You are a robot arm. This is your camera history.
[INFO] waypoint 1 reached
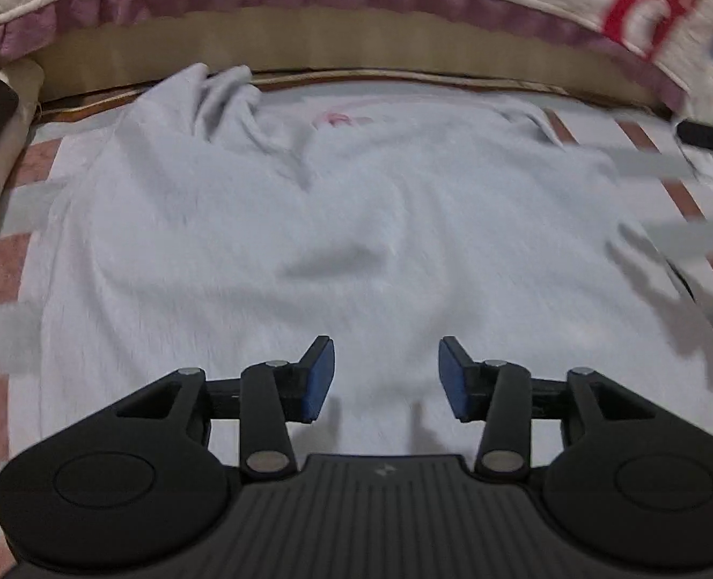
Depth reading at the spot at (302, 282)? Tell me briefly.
10.8 inches from the camera.
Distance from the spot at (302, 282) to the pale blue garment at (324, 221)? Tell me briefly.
I get 2.2 inches.
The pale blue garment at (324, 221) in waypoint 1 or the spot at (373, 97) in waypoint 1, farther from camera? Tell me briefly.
The spot at (373, 97) in waypoint 1, it's more distant.
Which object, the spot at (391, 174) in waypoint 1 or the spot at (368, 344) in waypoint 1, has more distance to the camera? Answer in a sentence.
The spot at (391, 174) in waypoint 1 is the more distant one.
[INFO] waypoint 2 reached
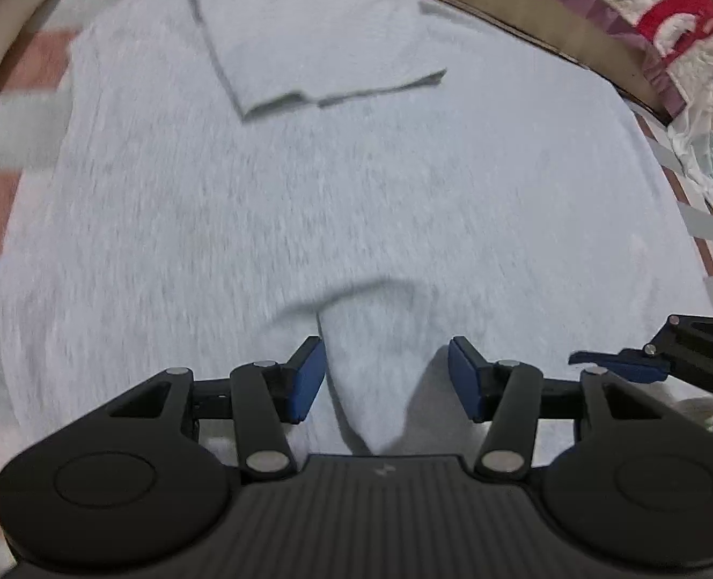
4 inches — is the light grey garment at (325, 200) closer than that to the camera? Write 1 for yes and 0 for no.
0
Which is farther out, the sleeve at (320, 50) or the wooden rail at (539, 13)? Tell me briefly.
The wooden rail.
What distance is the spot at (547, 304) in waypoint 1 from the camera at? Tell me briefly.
About 11.6 inches.
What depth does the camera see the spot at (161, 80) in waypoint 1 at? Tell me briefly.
Approximately 14.6 inches.
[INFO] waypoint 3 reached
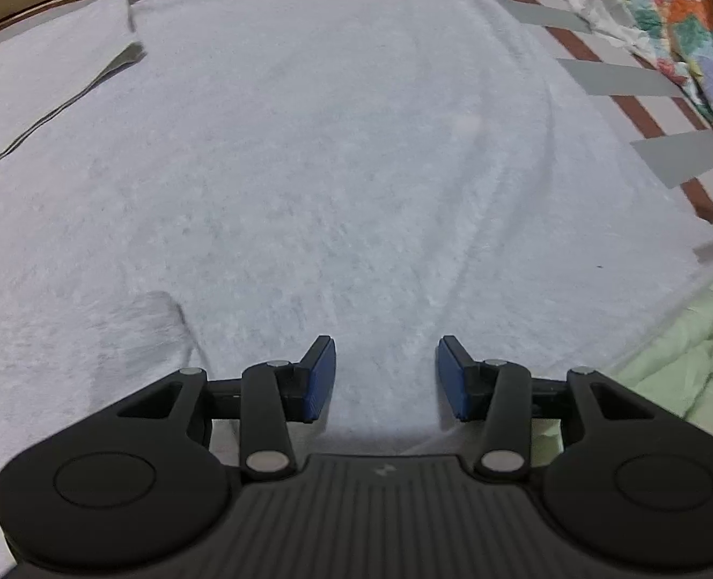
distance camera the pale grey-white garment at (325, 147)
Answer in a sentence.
The camera is 9.2 inches from the pale grey-white garment at (325, 147).
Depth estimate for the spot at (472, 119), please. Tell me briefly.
The spot at (472, 119) sits about 10.7 inches away.
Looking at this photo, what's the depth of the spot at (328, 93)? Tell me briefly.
It's roughly 10.0 inches from the lens.
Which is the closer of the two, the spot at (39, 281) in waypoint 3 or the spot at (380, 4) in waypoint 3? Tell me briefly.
The spot at (39, 281) in waypoint 3 is the nearer one.
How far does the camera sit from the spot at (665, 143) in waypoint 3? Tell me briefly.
It's roughly 13.6 inches from the lens.
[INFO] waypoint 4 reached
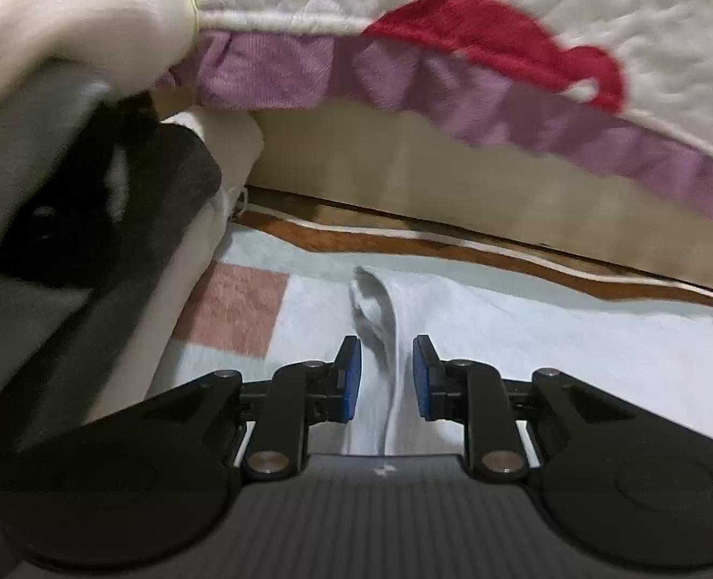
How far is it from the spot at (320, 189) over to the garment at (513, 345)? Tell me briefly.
Best guess: 7.2 inches.
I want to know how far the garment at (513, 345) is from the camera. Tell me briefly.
9.1 inches, roughly.
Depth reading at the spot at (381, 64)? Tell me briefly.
8.3 inches.
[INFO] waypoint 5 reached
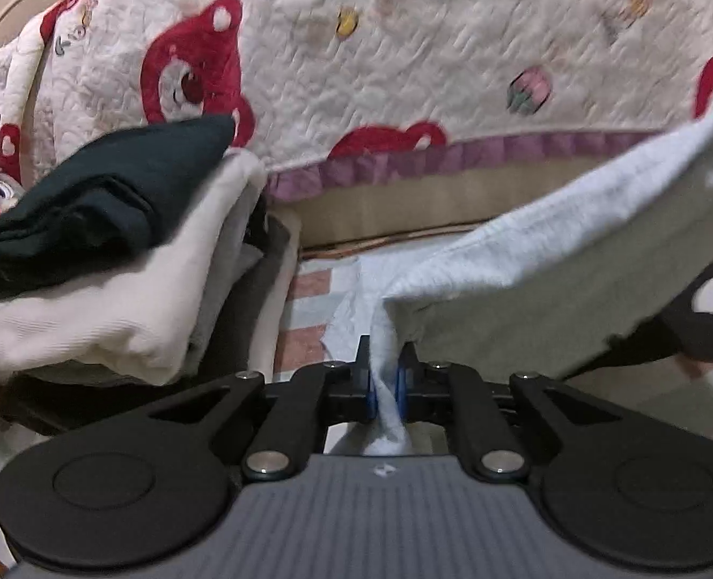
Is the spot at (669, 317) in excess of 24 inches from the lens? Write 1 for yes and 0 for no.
0
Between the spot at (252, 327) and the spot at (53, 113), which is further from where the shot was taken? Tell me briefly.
The spot at (53, 113) is further.
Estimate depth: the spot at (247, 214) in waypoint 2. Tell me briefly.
Roughly 7.6 inches.
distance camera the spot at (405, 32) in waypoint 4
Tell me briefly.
Its depth is about 7.6 inches.
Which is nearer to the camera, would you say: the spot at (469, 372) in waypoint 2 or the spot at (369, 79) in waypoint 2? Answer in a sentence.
The spot at (469, 372) in waypoint 2 is closer to the camera.
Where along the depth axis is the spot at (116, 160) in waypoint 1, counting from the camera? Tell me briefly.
Somewhere near 11.9 inches.
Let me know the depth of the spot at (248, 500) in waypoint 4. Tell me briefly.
Close to 2.2 inches.
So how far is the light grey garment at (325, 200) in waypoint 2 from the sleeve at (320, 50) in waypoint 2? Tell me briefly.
That's roughly 5.0 inches.
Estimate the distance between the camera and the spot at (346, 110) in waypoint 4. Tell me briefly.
That's 9.8 inches.
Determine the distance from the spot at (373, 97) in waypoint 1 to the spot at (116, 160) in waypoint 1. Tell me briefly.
About 10.9 inches.
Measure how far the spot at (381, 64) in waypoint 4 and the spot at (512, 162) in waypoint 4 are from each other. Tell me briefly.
It's about 4.6 inches.
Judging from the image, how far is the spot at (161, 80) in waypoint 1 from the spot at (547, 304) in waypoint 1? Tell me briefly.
Roughly 17.9 inches in a straight line.
